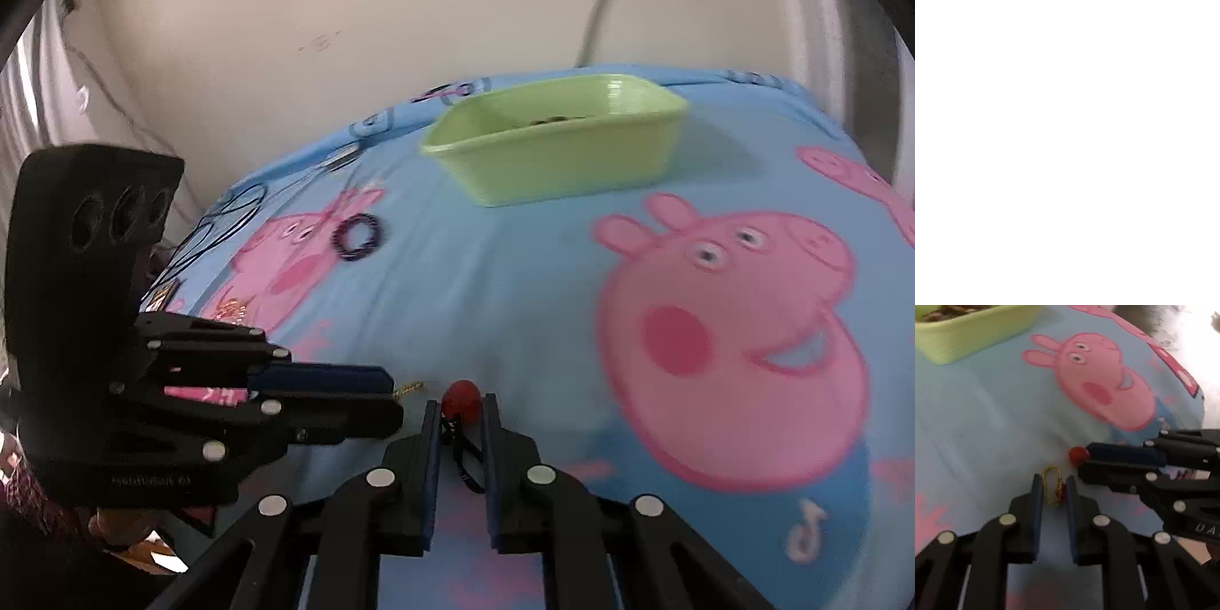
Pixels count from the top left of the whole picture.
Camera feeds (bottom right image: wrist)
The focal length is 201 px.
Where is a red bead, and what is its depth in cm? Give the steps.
Pixel: (1076, 455)
Edges: (1069, 461), (1086, 448)
Span in the image = sqrt((1086 - 1069)^2 + (461 - 448)^2) = 21 px
Physical span ≈ 1.5 cm
Depth = focal length * physical span / span in the image = 201 * 1.5 / 21 = 14.4 cm
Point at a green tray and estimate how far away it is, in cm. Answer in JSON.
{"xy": [966, 318], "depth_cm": 12.1}
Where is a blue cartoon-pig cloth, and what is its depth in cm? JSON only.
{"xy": [985, 412], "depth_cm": 14.8}
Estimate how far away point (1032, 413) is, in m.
0.16
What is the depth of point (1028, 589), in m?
0.09
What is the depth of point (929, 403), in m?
0.14
